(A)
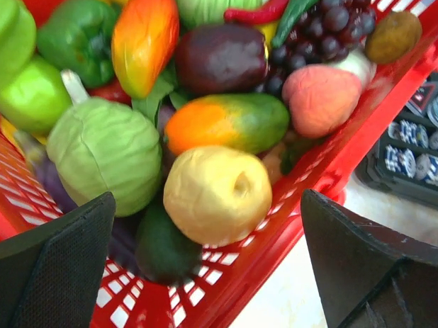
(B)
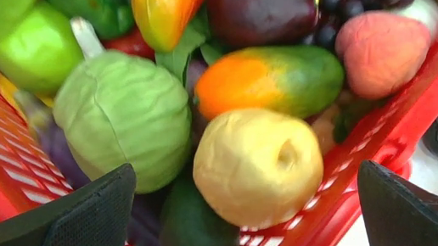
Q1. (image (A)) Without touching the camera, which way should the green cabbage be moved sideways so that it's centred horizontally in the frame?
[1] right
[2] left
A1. 1

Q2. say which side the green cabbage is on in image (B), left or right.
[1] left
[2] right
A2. 1

